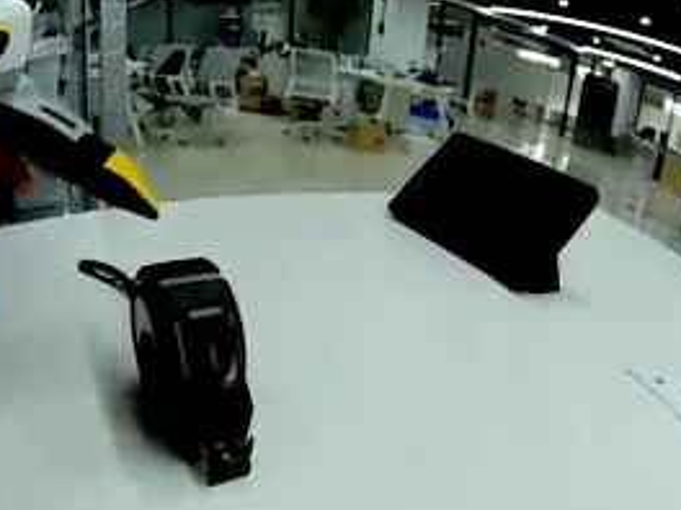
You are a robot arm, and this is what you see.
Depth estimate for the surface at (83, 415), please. Approximately 0.270 m.
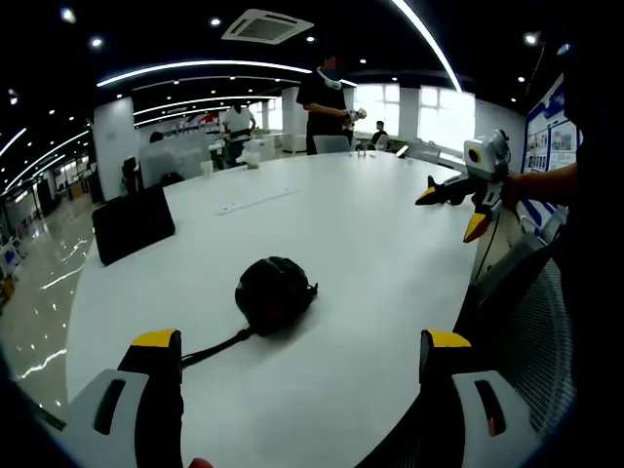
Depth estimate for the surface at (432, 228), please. Approximately 0.486 m.
